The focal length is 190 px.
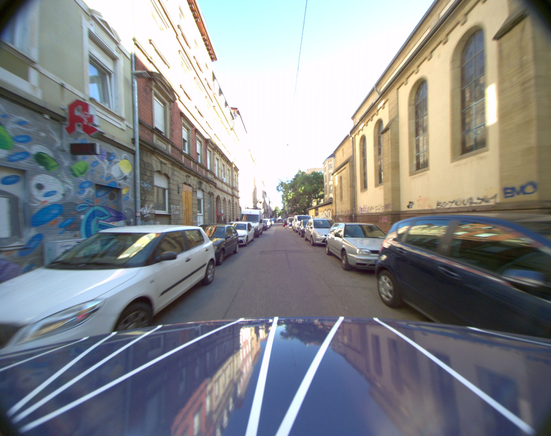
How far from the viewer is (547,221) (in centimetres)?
448

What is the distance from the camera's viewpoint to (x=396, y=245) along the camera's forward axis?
10.7 ft

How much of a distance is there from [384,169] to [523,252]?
1096cm

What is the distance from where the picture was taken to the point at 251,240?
13.7 m

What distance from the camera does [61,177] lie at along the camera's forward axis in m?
5.18

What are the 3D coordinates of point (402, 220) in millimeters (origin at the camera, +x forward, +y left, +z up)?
(10351, -6713, 10)

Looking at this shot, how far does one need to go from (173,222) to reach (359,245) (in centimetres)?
927

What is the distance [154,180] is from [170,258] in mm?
7129

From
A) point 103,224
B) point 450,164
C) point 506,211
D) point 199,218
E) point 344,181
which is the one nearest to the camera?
point 506,211

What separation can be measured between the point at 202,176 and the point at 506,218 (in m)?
15.4

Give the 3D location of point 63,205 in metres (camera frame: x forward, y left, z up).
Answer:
(5.16, 5.69, 0.37)

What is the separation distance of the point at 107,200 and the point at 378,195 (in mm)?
14245

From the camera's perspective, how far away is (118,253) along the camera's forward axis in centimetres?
366

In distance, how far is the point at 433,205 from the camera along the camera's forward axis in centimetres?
841

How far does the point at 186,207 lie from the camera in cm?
1204

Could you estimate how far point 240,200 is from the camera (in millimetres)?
28915

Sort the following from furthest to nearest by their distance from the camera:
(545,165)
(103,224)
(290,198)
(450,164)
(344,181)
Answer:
(290,198)
(344,181)
(450,164)
(103,224)
(545,165)

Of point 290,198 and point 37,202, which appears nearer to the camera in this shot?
point 37,202

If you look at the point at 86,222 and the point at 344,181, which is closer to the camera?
the point at 86,222

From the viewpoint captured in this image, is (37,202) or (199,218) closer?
(37,202)

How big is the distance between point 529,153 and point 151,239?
873 centimetres

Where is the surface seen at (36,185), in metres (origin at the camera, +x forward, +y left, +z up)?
(4.61, 5.72, 0.83)

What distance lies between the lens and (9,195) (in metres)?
4.25
